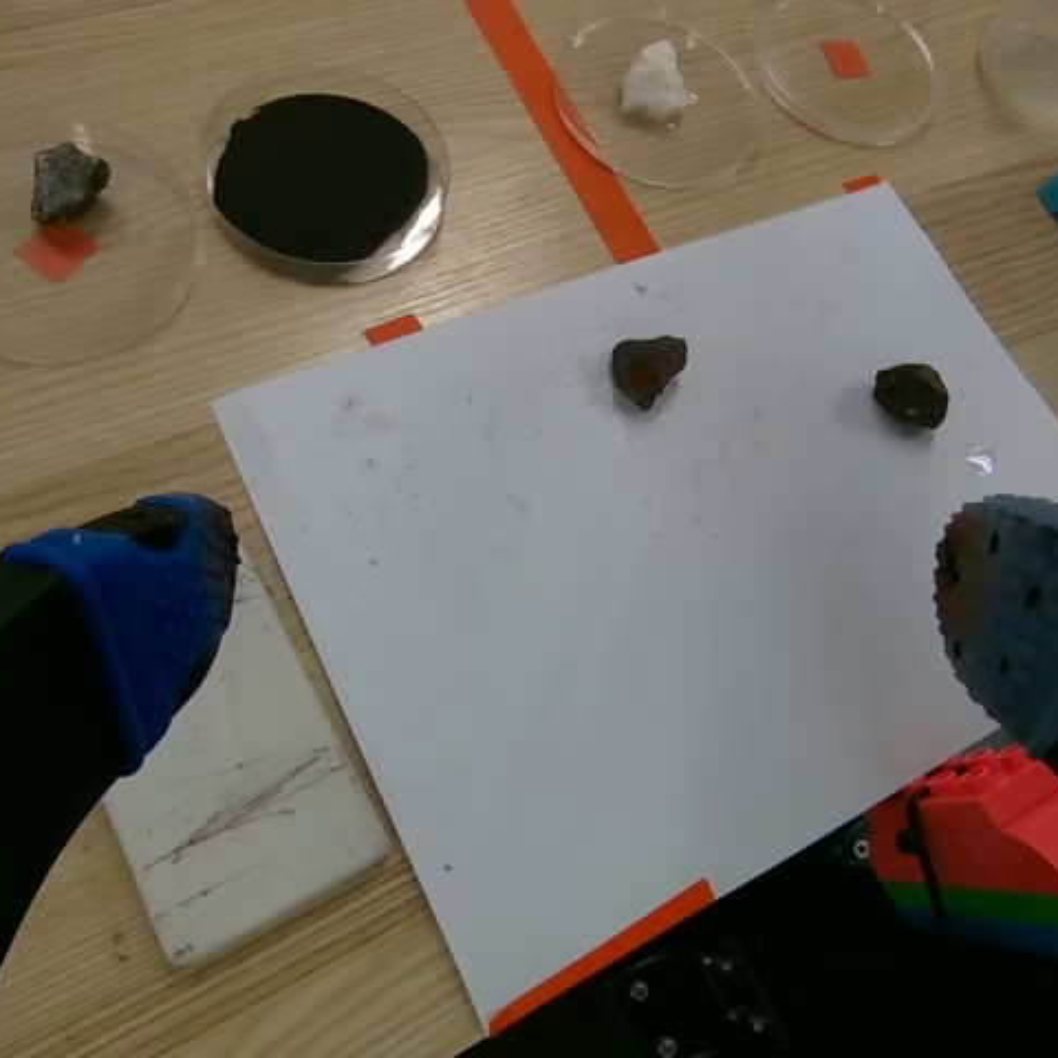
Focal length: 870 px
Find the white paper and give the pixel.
(574, 660)
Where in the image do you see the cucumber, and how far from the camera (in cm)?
I can't spot any cucumber.
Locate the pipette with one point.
I don't see any pipette in this image.
